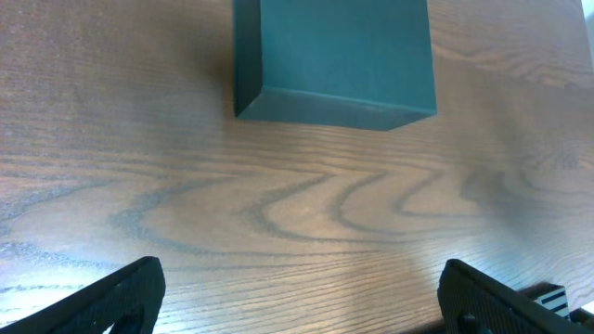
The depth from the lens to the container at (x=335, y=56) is 10.5 inches.
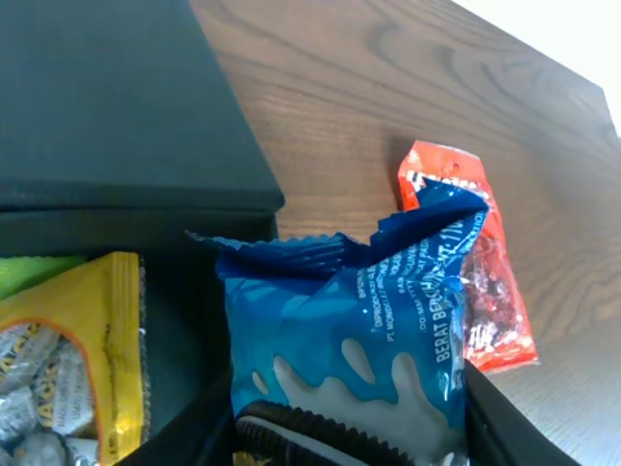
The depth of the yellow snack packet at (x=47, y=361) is 5.2 inches.
